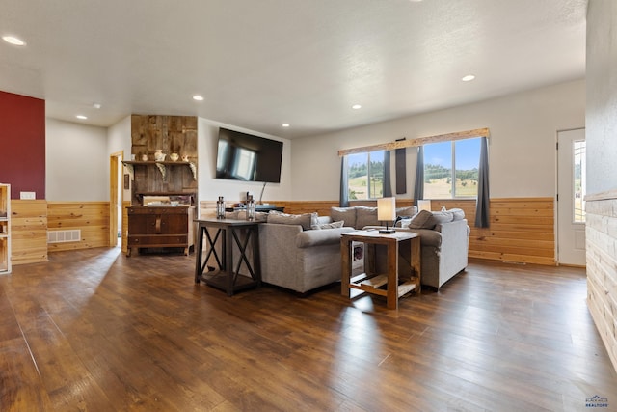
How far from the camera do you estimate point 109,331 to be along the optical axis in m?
2.16

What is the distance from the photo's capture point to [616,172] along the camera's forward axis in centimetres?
165

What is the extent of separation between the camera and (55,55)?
11.0ft

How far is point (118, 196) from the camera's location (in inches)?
261

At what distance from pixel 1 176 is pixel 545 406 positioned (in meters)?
6.71

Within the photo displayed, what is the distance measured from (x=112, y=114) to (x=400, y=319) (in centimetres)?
636

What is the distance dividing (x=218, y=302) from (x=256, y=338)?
903 mm

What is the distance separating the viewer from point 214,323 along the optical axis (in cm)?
230

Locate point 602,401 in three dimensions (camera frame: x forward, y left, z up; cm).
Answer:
(138, -141, -94)

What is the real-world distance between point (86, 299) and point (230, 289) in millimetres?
1437

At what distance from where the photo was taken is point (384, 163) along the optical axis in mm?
6199

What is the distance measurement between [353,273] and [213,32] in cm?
320

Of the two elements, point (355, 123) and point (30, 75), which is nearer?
point (30, 75)

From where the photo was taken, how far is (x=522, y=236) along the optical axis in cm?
465

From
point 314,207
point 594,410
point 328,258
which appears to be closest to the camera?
point 594,410

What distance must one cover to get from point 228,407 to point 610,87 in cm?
289

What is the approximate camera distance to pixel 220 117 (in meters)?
5.94

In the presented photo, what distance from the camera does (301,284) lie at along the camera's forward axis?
2.89 metres

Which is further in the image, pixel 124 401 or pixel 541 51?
pixel 541 51

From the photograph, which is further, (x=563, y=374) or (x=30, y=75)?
(x=30, y=75)

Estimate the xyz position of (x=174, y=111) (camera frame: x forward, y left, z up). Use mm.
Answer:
(5535, 2586, 1830)

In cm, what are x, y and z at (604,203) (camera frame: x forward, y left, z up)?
(189, -196, 2)

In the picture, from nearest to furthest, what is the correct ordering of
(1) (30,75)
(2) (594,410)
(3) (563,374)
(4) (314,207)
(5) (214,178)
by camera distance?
(2) (594,410), (3) (563,374), (1) (30,75), (5) (214,178), (4) (314,207)
